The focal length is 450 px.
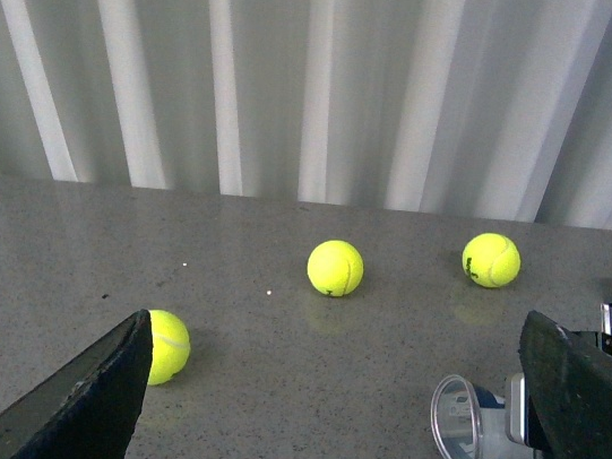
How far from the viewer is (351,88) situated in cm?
66.1

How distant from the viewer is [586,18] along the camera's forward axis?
0.59 m

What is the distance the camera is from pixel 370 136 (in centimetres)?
71.1

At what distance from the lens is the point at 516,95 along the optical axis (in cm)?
66.5

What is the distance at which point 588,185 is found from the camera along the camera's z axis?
72.3 cm

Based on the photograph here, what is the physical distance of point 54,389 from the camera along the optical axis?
0.07 metres

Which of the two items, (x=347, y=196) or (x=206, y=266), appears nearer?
(x=206, y=266)

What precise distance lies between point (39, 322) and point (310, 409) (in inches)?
12.13

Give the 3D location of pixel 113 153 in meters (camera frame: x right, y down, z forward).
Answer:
(-0.336, -0.134, 0.777)

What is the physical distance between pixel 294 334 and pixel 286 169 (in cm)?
33.4

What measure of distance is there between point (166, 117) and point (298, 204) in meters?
0.25

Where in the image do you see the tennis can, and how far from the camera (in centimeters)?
[472, 422], 33.4 centimeters

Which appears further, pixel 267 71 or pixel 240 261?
pixel 267 71

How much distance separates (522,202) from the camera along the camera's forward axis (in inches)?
28.74

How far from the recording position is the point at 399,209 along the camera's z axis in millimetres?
762

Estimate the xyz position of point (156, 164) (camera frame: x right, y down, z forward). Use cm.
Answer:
(-25.1, -11.0, 75.3)

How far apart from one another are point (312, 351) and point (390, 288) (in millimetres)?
154

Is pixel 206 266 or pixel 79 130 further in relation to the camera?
pixel 79 130
